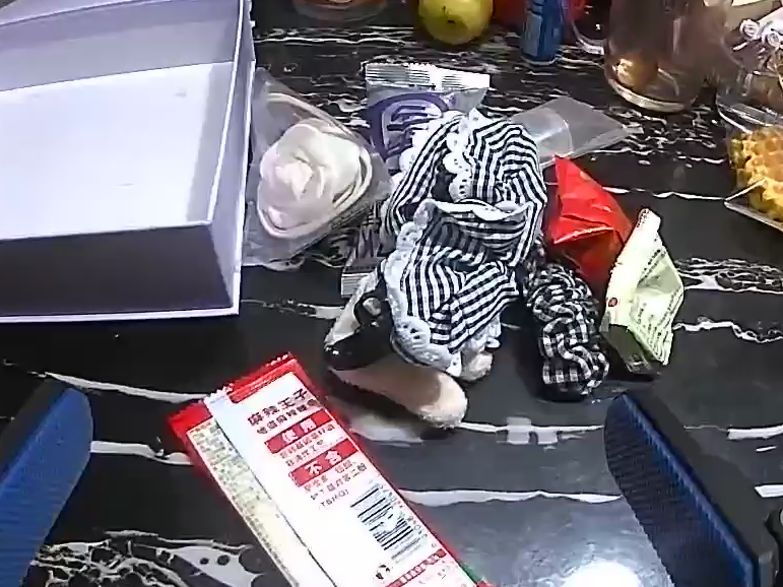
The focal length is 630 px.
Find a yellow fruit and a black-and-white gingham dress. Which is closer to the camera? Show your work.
Yellow fruit: pixel (456, 5), depth ≈ 41.5 cm
Black-and-white gingham dress: pixel (451, 249), depth ≈ 22.5 cm
Depths: 22.5 < 41.5
Closer: black-and-white gingham dress
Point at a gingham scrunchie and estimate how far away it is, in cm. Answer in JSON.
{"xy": [561, 324], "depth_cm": 24.0}
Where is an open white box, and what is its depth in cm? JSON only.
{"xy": [58, 170], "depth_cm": 35.9}
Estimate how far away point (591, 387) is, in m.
0.237
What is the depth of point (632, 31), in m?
0.361
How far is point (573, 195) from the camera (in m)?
0.269
